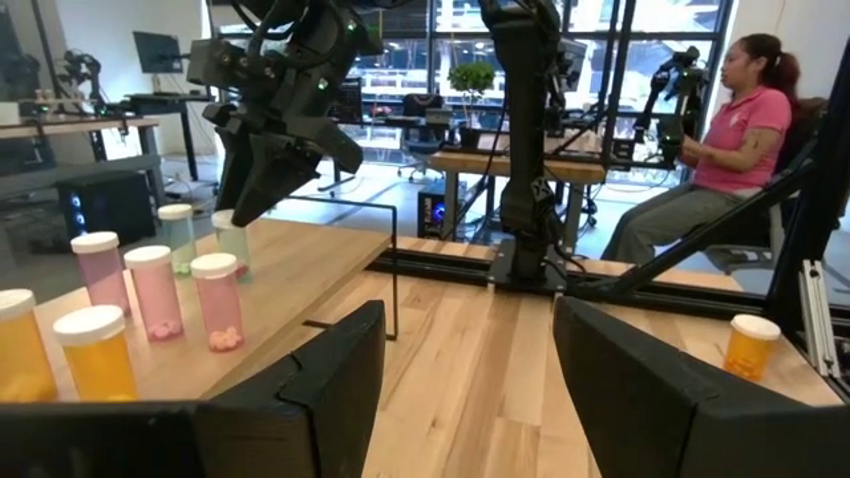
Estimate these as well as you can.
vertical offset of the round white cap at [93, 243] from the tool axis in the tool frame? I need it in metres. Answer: The gripper should go 0.048m down.
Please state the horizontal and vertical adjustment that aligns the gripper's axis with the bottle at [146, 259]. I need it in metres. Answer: Move the gripper 0.196m to the left and 0.050m down.
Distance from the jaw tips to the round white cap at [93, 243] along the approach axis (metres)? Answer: About 0.184m, forward only.
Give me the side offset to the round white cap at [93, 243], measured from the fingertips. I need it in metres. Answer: Maybe 0.248m to the left.
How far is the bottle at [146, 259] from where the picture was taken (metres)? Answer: Somewhere near 0.279m.
